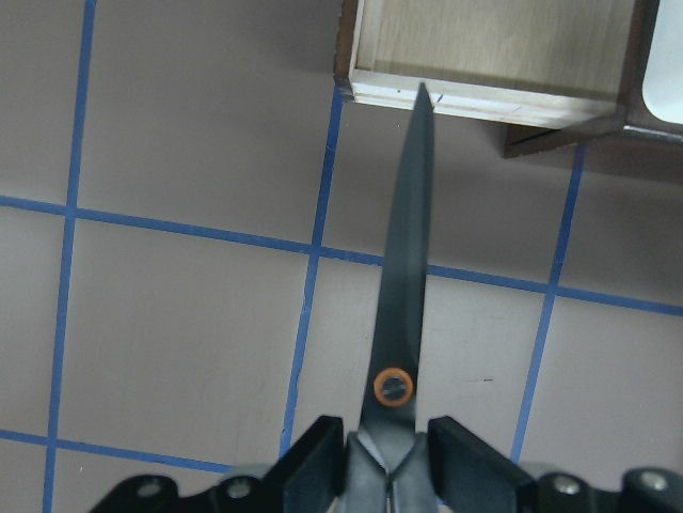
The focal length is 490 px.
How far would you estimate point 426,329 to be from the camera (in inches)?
19.57

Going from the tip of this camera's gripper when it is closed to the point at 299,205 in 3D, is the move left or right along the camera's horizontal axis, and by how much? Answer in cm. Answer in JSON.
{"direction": "left", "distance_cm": 5.7}

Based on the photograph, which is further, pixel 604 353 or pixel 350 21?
pixel 604 353

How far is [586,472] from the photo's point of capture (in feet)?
1.705

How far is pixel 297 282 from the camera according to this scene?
19.29 inches

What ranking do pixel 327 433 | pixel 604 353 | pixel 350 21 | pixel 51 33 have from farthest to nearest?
pixel 604 353 > pixel 51 33 > pixel 350 21 > pixel 327 433

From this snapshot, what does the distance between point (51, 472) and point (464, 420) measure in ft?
1.431

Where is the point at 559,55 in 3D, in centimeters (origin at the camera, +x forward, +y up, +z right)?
(34.1, 13.9, 14.8)

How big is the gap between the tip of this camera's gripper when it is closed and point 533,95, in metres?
0.230

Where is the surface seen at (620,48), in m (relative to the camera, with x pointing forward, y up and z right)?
(0.338, 0.142, 0.188)

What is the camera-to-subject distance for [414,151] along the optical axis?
13.9 cm

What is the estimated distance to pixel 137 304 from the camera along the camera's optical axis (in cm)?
49.2

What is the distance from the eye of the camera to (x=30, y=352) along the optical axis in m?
0.498

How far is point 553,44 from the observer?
34.1 centimetres

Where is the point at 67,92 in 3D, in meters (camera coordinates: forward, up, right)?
(0.465, 0.154, -0.263)

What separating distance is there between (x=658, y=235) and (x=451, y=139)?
22.7cm

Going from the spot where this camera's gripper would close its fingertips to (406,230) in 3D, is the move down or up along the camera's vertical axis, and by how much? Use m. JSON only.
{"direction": "up", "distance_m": 0.066}

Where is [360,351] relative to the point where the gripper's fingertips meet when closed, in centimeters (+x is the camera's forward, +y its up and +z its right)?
(33.9, -3.8, 0.2)

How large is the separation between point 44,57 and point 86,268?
202 mm

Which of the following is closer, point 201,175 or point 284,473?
point 284,473

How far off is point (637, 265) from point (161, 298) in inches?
18.68

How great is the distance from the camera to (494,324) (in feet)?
1.631

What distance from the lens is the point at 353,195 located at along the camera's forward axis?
47.9cm

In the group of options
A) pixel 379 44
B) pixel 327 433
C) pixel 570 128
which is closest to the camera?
pixel 327 433

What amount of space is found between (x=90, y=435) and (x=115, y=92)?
1.138 feet

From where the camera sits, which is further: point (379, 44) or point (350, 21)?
point (379, 44)

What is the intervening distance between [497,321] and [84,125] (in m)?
0.445
